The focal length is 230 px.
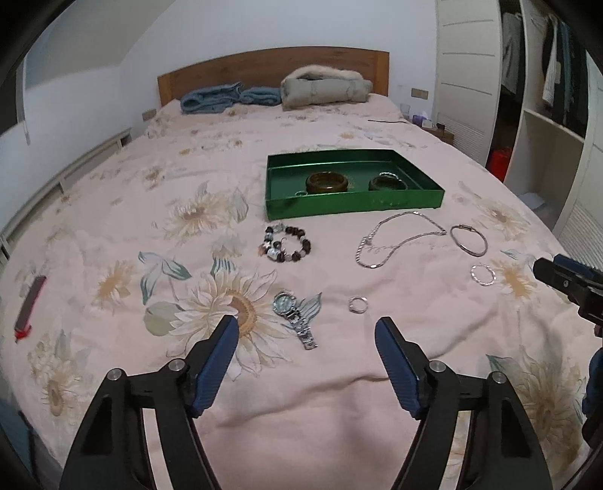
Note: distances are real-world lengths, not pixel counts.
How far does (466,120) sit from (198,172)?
1740 mm

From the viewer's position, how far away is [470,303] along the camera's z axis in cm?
21.1

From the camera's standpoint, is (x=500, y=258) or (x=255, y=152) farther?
(x=255, y=152)

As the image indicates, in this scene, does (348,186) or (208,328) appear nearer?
(208,328)

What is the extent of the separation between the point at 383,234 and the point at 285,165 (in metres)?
0.29

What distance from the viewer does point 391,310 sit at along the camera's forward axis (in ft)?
0.71

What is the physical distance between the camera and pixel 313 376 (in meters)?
0.17

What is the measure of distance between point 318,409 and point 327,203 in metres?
0.26

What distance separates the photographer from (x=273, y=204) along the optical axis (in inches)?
12.53

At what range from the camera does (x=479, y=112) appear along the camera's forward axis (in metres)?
0.99

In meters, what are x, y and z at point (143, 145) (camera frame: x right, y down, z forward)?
(-0.903, -0.614, 0.939)

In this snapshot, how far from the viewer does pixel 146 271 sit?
0.842 ft

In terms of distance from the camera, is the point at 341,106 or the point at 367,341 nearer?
the point at 367,341

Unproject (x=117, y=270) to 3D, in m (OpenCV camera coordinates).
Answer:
(-0.278, 0.020, 0.258)

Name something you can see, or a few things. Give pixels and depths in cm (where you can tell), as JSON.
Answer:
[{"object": "grey coat", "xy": [326, 87], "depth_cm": 106.0}, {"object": "silver necklace", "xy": [396, 241]}, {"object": "wristwatch", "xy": [295, 315], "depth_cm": 21.8}, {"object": "green tray", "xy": [351, 202], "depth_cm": 33.2}, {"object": "small ring", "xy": [357, 304]}, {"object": "twisted silver ring bracelet", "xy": [482, 274]}]

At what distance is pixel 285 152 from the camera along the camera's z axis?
22.17 inches

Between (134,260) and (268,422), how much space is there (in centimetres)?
28.4

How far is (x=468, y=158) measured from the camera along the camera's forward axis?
590 mm
